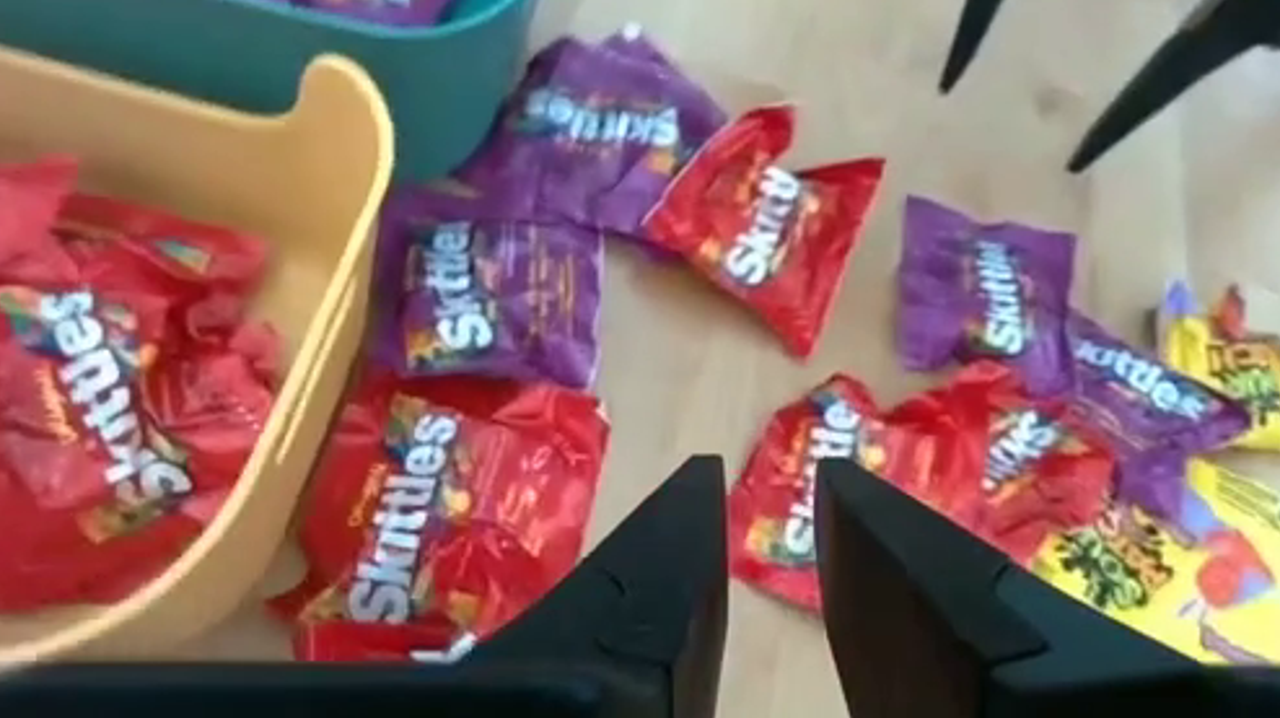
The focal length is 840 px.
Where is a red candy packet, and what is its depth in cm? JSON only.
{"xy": [760, 224], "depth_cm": 28.9}
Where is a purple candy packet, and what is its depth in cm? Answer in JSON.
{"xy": [985, 276], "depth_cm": 30.7}
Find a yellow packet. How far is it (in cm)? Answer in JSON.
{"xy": [1237, 361], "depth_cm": 30.7}
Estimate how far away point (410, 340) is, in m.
0.235
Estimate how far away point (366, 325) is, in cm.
24.2
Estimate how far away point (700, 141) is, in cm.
30.0
